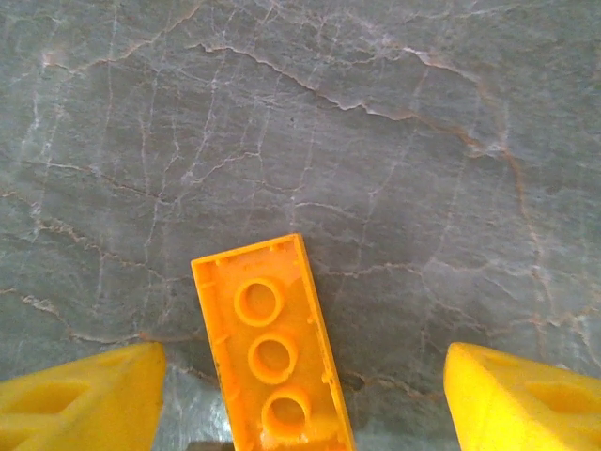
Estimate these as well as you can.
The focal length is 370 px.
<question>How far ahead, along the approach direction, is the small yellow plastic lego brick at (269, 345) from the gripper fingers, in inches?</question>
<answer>0.4 inches</answer>
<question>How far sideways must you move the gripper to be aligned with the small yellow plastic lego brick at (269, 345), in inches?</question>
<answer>0.4 inches to the left</answer>
